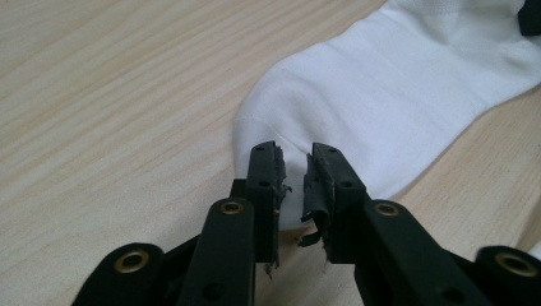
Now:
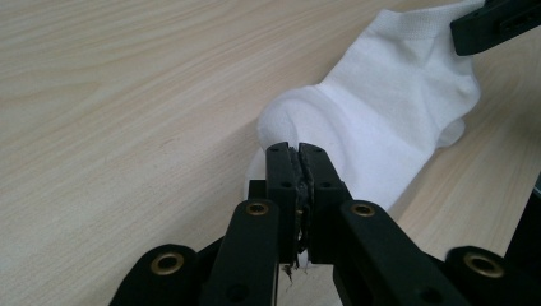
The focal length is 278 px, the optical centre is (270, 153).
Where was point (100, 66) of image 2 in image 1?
[158, 212]
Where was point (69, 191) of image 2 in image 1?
out of view
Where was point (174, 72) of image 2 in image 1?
hidden
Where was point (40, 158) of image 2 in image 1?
out of view
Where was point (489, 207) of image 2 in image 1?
out of view
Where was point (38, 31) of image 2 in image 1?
[65, 150]
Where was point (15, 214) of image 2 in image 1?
out of view
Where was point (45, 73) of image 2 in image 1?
[76, 239]
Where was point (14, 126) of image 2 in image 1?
out of view
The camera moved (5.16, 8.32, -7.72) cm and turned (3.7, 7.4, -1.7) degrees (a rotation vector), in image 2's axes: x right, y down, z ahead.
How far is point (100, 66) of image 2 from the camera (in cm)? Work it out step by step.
Same point in image 1: (158, 212)
Lens distortion: small
Without the rotation = (158, 212) rotated by (-3.7, -7.4, 1.7) degrees = (109, 231)
Disparity in y = 231 - 66 = 165 px
Pixels from centre = 231 - 153 = 78 px
Depth = (focal length × move down - pixels from centre × move ahead) / disparity = (278 × 8.32 - 78 × (-7.72)) / 165 = (2312.96 - (-602.16)) / 165 = 2915.12 / 165 = 17.7 cm
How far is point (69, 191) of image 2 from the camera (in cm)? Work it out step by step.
Same point in image 1: out of view, so can't triangulate
Depth ≈ 13.4 cm
